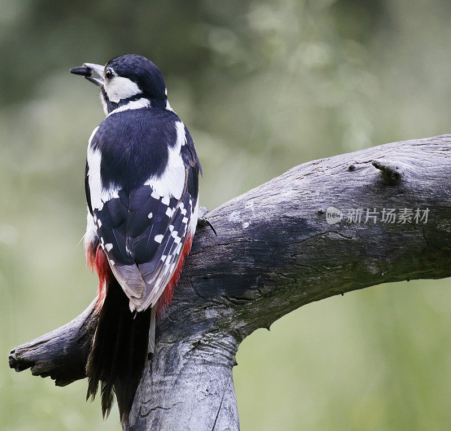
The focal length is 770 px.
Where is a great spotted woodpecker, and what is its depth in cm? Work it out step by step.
Location: (135, 218)
Edges: (124, 421), (144, 58)
Size in pixels = sqrt((144 - 124)**2 + (421 - 58)**2) = 364 px
True size ~ 21.0 cm
Distance from the camera = focal length * true size / size in pixels = 770 * 21.0 / 364 = 44.4 cm
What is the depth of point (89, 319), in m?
0.47
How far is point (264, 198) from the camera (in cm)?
48.7
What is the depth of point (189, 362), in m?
0.44
